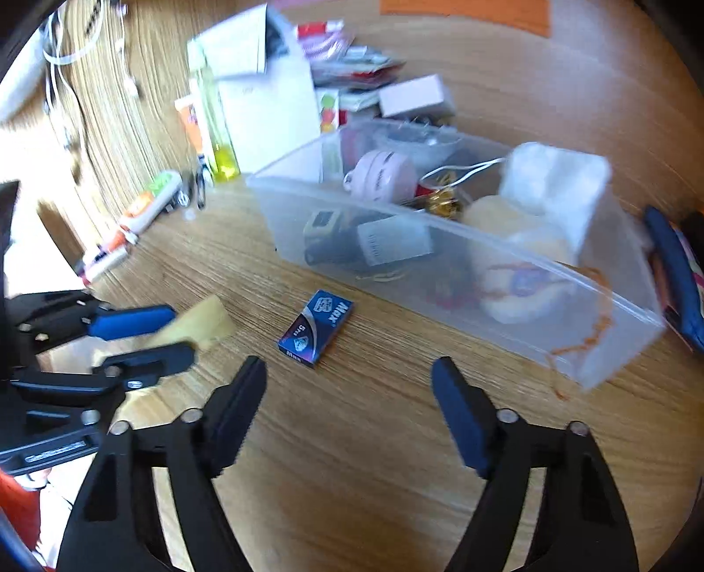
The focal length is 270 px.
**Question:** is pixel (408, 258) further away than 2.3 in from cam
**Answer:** Yes.

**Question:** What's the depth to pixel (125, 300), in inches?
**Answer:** Looks like 7.9 in.

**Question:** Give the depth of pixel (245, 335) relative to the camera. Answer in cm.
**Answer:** 17.0 cm.

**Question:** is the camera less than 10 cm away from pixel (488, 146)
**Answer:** No.

